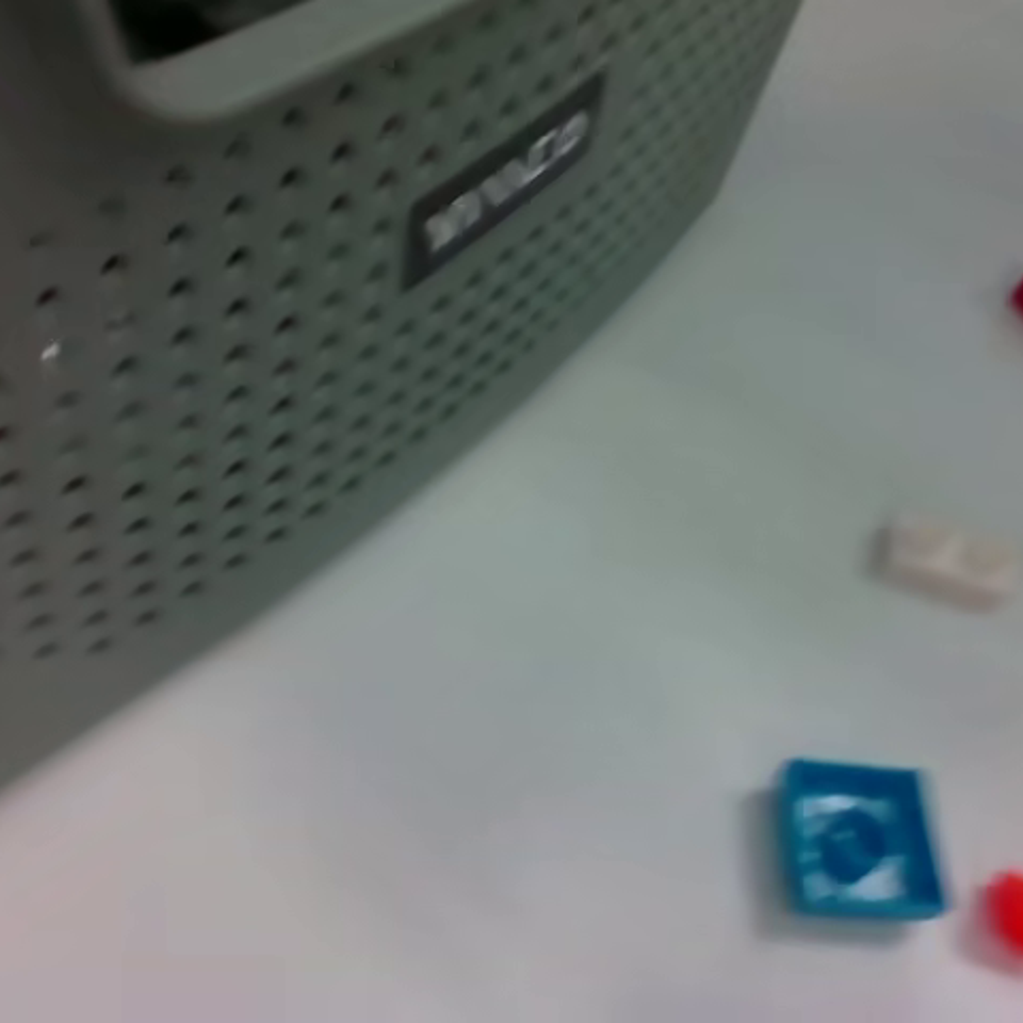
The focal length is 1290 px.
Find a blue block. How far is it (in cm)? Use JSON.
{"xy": [855, 832], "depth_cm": 28.6}
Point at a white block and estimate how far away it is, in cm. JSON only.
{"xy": [953, 565], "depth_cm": 33.6}
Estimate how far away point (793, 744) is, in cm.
30.6
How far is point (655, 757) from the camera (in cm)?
29.7
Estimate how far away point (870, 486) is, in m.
0.36
